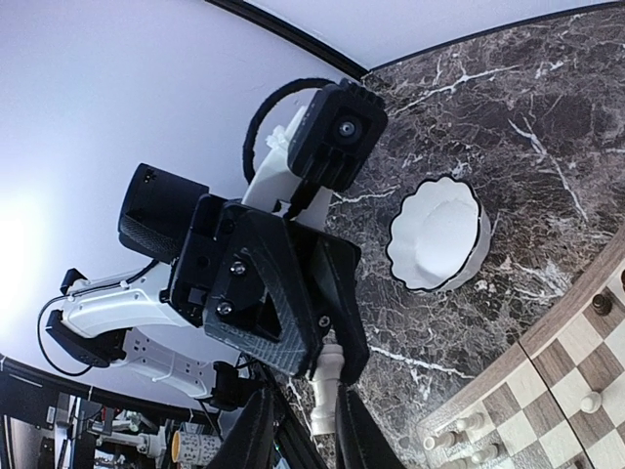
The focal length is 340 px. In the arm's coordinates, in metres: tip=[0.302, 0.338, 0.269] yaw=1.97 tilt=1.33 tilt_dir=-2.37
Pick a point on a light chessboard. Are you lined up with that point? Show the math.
Light chessboard: pixel (528, 395)
Spot straight below the gripper: (550, 402)
Offset right in the image ≈ -0.017 m
Offset up in the image ≈ 0.013 m
Image right, in the arm's axes = (cos(yaw), sin(yaw)) = (cos(1.97), sin(1.97)) = (-0.389, 0.921)
Image up, in the arm's axes = (-sin(yaw), cos(yaw)) = (-0.921, -0.389)
Move = offset right · image right + offset up · image up = -0.017 · (-0.389, 0.921) + 0.013 · (-0.921, -0.389) = (-0.005, -0.021) m
New position = tip + move = (0.302, 0.338) + (-0.005, -0.021) = (0.297, 0.317) m
Distance to move = √((-0.005)² + (-0.021)²) = 0.022 m
Lined up (within 0.02 m)? 0.022 ≥ 0.02, so no
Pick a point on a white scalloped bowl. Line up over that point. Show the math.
White scalloped bowl: pixel (439, 246)
Spot straight below the gripper: (550, 402)
Offset right in the image ≈ -0.078 m
Offset up in the image ≈ 0.212 m
Image right, in the arm's axes = (cos(yaw), sin(yaw)) = (cos(1.97), sin(1.97)) = (-0.389, 0.921)
Image up, in the arm's axes = (-sin(yaw), cos(yaw)) = (-0.921, -0.389)
Move = offset right · image right + offset up · image up = -0.078 · (-0.389, 0.921) + 0.212 · (-0.921, -0.389) = (-0.165, -0.154) m
New position = tip + move = (0.302, 0.338) + (-0.165, -0.154) = (0.137, 0.184) m
Distance to move = √((-0.165)² + (-0.154)²) = 0.226 m
Lined up before moving (within 0.02 m)? 0.226 ≥ 0.02, so no
